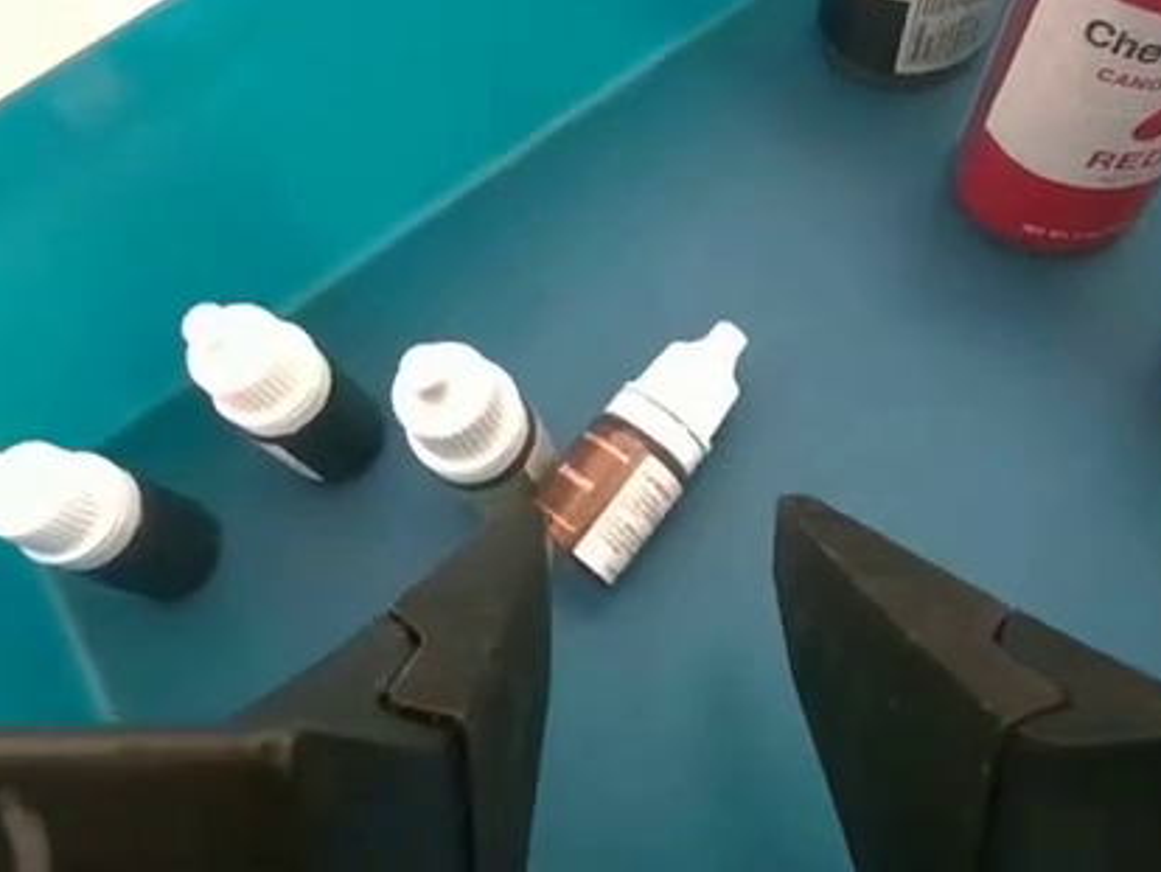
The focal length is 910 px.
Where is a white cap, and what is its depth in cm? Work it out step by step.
Pixel: (259, 368)
Opposite edges: (183, 333), (324, 403)
Apparent span = sqrt((324 - 183)**2 + (403 - 333)**2) = 157 px
True span ~ 2.3 cm
Distance from the camera = focal length * true span / apparent span = 910 * 2.3 / 157 = 13.3 cm
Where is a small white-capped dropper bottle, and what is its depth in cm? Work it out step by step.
Pixel: (478, 438)
Opposite edges: (427, 466), (512, 381)
Apparent span = sqrt((512 - 427)**2 + (466 - 381)**2) = 120 px
True span ~ 1.8 cm
Distance from the camera = focal length * true span / apparent span = 910 * 1.8 / 120 = 13.7 cm
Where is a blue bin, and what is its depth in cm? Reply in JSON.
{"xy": [483, 127], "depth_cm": 18.2}
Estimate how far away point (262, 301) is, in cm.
18.0
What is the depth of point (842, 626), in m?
0.084
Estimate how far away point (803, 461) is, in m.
0.160
